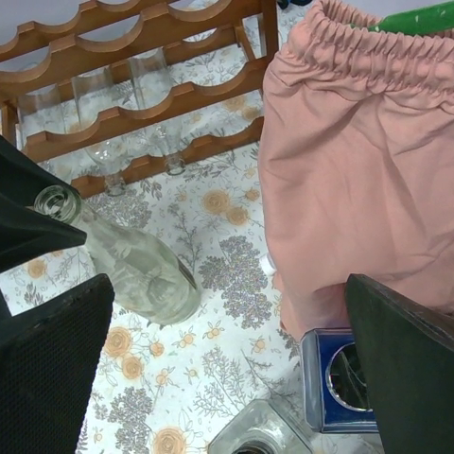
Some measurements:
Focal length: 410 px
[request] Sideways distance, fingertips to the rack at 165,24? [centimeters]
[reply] I'd say 6.6 cm left.
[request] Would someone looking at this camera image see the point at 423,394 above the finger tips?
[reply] No.
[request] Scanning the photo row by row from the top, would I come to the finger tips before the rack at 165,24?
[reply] No.
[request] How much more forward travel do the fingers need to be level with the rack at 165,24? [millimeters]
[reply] About 338 mm along the axis.
